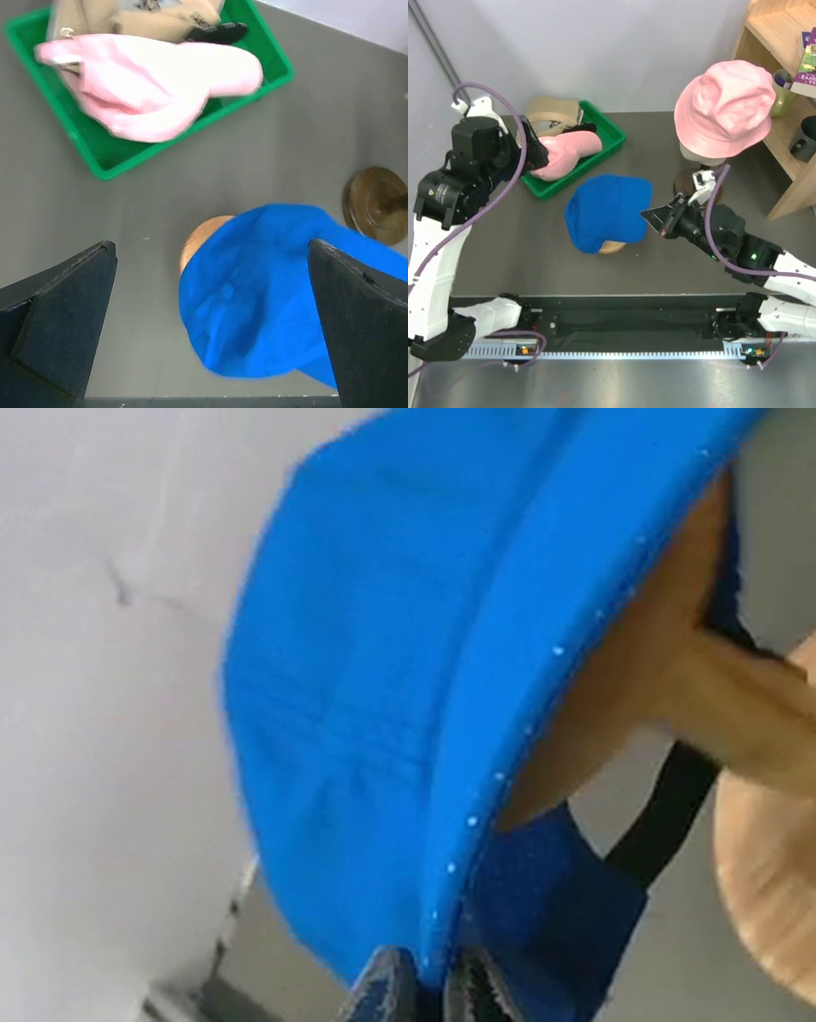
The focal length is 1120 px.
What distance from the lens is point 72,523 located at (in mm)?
749

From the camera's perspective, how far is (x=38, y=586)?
743mm

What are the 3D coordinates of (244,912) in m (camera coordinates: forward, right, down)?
(0.743, -0.109, 0.132)

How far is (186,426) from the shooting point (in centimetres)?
78.1

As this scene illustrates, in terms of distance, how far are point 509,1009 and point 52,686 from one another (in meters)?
0.688

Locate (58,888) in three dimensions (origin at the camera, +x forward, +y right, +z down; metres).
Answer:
(0.773, -0.240, 0.120)

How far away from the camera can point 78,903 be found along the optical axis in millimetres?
781

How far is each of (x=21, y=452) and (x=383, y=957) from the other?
0.668 meters

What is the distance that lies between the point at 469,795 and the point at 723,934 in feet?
1.073

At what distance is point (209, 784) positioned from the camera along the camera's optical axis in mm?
821

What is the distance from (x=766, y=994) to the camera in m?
0.405

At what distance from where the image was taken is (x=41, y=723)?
754 millimetres

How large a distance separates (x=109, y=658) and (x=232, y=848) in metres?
0.168

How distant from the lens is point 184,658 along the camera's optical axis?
0.799 meters

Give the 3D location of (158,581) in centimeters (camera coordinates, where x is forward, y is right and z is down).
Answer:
(78.3, -16.9, -9.0)

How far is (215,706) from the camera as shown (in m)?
0.816
